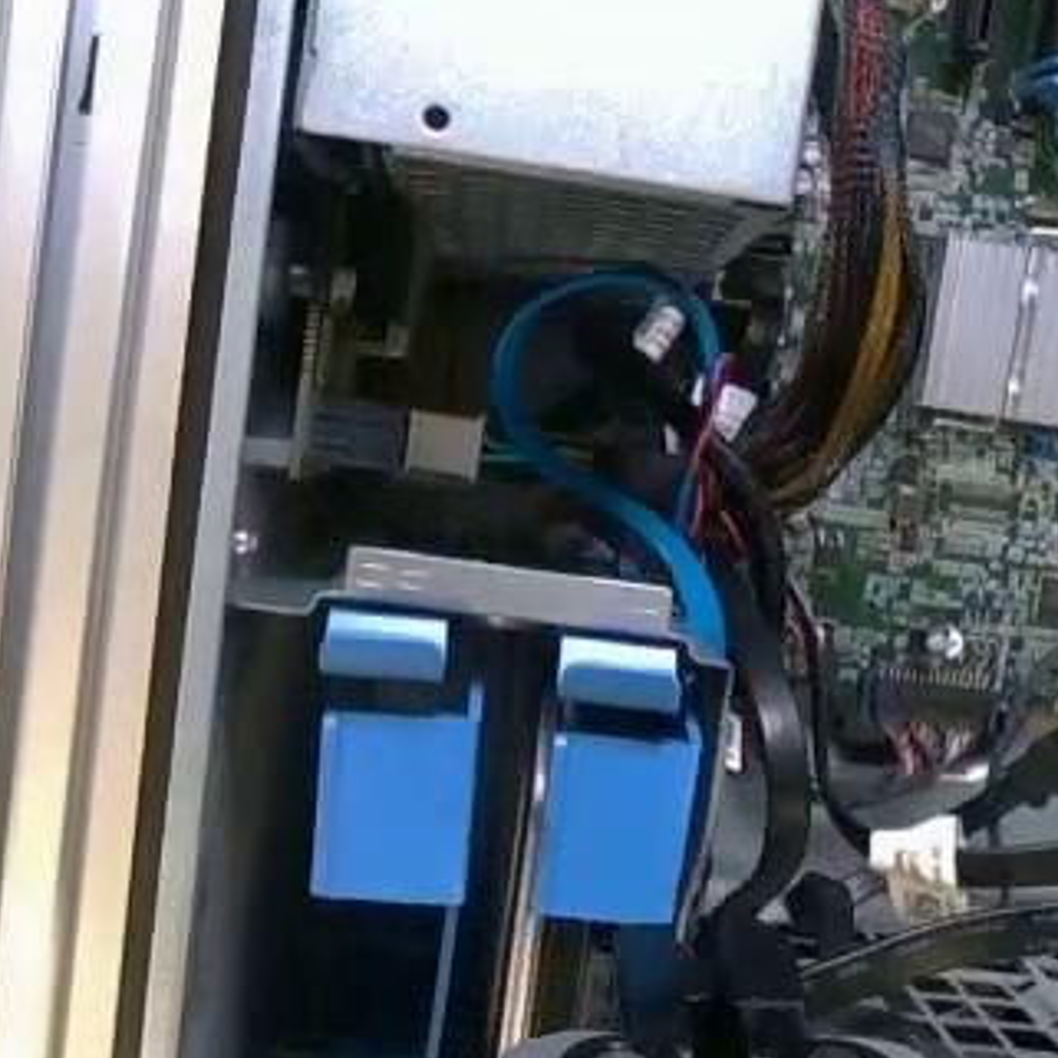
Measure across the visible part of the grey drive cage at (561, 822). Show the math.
Real size ≈ 5.6 cm
Opposite edges: (310, 817), (712, 825)
Size in the image = sqrt((712 - 310)^2 + (825 - 817)^2) = 402 px
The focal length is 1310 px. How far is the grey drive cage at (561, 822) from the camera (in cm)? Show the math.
Distance = focal length * real size / size in the image = 1310 * 5.6 / 402 = 18.2 cm
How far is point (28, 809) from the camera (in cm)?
33.2
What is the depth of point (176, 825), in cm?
16.4
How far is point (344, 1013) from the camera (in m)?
0.293
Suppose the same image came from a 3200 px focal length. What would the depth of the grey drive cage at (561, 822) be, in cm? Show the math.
Distance = focal length * real size / size in the image = 3200 * 5.6 / 402 = 44.6 cm
